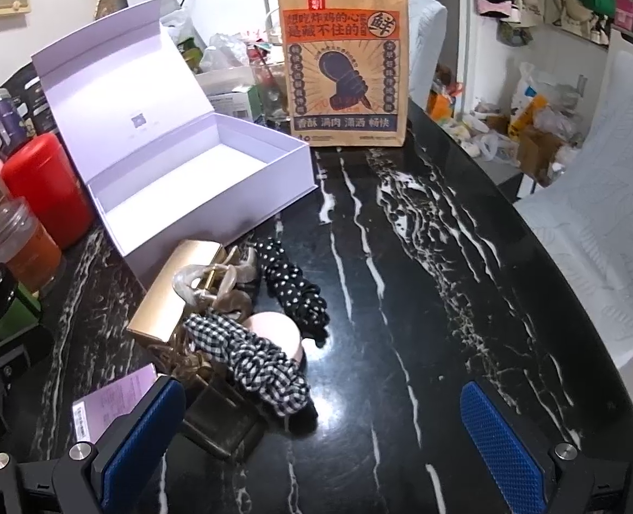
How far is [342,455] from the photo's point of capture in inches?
7.27

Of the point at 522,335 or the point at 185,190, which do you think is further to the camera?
the point at 185,190

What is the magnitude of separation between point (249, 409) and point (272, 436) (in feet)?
0.088

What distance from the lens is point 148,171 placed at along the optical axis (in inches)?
17.18

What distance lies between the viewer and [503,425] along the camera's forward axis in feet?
0.242

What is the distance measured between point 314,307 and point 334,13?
0.333 metres

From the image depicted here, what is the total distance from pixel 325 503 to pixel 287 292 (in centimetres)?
15.5

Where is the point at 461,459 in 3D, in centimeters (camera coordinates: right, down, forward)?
(9.3, 12.8, 17.0)

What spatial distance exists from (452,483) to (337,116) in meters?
0.416

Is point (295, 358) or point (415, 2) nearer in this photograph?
point (295, 358)

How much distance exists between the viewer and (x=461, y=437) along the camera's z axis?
0.180 metres

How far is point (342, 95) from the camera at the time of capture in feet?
1.290

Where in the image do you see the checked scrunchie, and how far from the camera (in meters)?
(249, 363), 0.183 meters

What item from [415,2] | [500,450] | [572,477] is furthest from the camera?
[415,2]

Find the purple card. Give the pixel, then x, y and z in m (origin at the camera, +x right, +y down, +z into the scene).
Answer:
(112, 407), at (-0.158, 0.112, 0.203)

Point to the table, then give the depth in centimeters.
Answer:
(439, 289), 26.7 centimeters

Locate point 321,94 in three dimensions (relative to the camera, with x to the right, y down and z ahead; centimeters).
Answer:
(0.5, -21.0, 39.7)

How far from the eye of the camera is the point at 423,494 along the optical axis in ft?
0.522

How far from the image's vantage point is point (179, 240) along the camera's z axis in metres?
0.290

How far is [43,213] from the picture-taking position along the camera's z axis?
326 mm
